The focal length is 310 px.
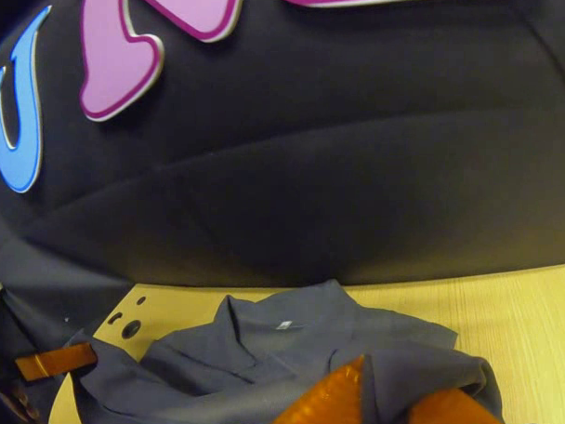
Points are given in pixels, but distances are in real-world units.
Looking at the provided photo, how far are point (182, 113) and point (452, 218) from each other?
23.7 centimetres

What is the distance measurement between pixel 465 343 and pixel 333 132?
0.793 feet

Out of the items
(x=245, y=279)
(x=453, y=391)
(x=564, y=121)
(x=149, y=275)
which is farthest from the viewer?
(x=149, y=275)

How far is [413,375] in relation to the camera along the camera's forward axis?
0.321ft

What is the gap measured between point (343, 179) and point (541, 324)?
0.810 ft

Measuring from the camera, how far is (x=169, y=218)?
0.32 m

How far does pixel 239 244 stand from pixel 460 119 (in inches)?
9.93

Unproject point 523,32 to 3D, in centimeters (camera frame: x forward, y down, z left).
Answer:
(9.9, -12.6, -12.3)

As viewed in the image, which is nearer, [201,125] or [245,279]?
[201,125]

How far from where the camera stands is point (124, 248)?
1.391ft

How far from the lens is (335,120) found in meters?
0.18

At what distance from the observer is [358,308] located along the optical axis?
303 millimetres

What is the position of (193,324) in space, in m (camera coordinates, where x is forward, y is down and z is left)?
(0.419, 0.186, 0.148)

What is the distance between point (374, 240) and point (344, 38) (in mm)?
198

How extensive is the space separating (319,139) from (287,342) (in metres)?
0.24

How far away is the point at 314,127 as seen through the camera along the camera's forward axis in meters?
0.19

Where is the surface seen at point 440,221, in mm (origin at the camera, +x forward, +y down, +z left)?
(226, 8, -133)

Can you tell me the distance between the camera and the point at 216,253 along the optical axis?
13.91 inches

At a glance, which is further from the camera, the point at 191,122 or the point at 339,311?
the point at 339,311

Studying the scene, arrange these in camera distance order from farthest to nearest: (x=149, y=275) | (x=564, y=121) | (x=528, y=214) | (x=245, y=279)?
(x=149, y=275), (x=245, y=279), (x=528, y=214), (x=564, y=121)

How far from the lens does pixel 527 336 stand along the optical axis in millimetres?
183

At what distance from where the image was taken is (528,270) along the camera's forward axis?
247 millimetres

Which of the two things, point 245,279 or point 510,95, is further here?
point 245,279
